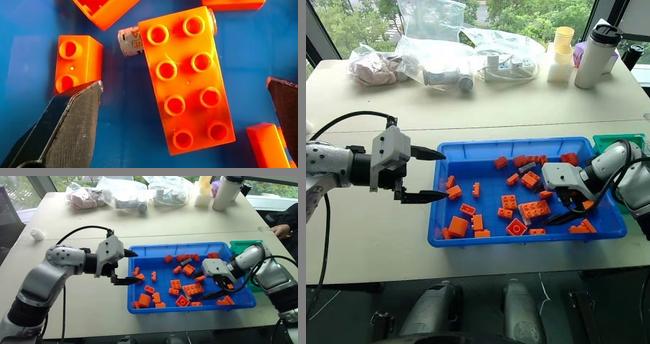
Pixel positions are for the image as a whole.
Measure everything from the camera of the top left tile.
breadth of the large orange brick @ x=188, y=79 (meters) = 0.029
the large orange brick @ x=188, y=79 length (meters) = 0.059
